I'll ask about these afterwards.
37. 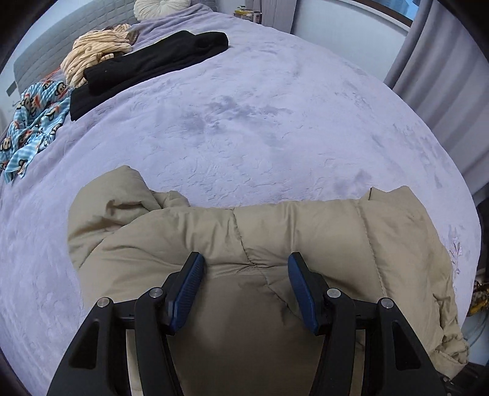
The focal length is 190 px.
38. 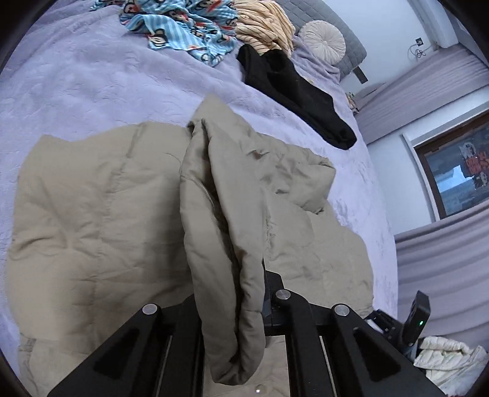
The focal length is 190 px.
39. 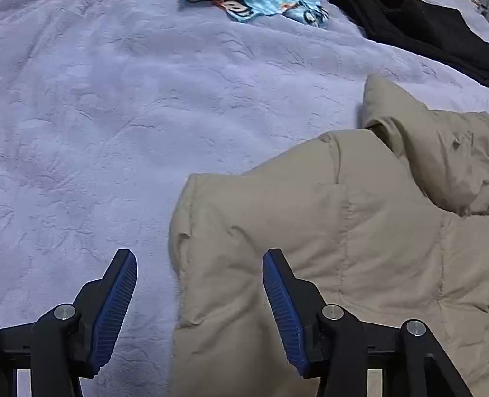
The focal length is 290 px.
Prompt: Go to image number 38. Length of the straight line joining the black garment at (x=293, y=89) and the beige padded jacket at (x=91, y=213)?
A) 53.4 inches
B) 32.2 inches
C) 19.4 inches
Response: C

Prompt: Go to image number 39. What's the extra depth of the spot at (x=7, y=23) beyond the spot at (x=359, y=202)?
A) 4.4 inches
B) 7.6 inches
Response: A

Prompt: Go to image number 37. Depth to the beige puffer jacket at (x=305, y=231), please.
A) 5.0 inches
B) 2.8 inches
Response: A

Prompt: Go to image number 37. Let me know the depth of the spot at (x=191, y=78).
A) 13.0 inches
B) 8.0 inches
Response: A

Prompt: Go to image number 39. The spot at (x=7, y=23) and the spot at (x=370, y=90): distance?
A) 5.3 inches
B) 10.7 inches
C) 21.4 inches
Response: C

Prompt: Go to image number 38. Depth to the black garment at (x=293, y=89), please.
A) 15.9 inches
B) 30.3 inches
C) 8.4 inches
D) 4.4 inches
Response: A

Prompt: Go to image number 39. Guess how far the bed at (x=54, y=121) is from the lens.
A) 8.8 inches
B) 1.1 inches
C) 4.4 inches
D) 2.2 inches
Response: A

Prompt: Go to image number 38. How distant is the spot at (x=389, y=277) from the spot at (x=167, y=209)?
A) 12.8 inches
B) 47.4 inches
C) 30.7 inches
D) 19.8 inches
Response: C

